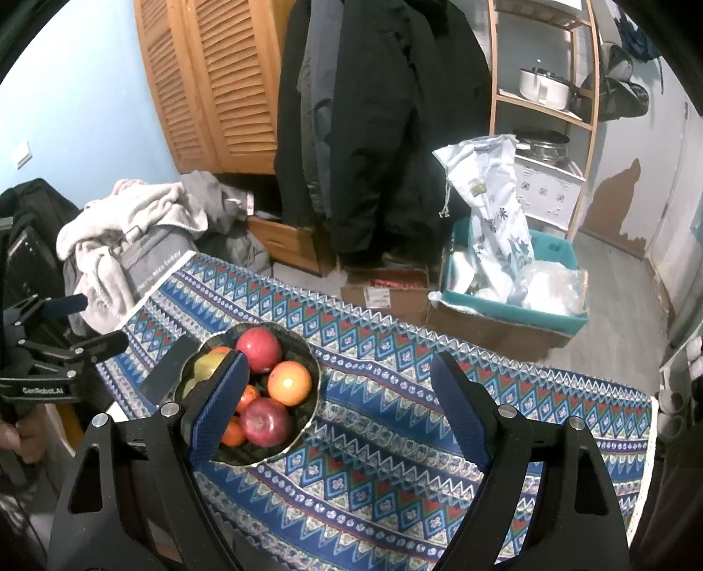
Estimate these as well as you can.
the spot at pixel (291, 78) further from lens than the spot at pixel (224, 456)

yep

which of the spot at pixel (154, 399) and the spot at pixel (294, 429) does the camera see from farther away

spot at pixel (154, 399)

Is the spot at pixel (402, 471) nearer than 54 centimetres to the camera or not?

yep

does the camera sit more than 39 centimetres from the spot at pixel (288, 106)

yep

